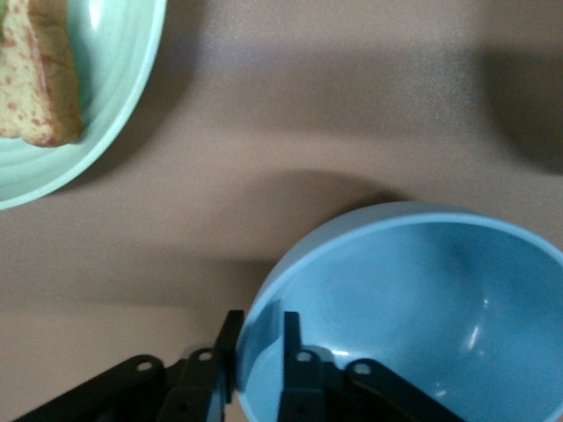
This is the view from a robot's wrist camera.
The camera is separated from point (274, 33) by 134 mm.
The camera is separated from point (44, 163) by 139 mm.
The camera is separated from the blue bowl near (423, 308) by 171 mm.
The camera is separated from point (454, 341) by 166 mm.
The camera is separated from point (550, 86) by 142 mm.
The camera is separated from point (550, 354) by 134 mm.
